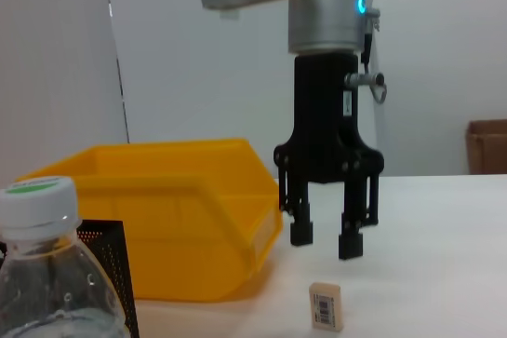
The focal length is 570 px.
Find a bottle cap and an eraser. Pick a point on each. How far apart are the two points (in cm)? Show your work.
Bottle cap: pixel (36, 208), depth ≈ 22.3 cm
Eraser: pixel (326, 295), depth ≈ 43.1 cm
Offset across the image ≈ 18.3 cm
Depth offset = 43.1 - 22.3 = 20.8 cm
Distance = sqrt(offset across the image^2 + depth offset^2) = sqrt(18.3^2 + 20.8^2) = 27.7 cm
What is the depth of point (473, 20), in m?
2.568
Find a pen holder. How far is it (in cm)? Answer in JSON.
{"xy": [102, 236], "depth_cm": 37.5}
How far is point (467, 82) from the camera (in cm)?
262.1
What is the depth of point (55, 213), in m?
0.227
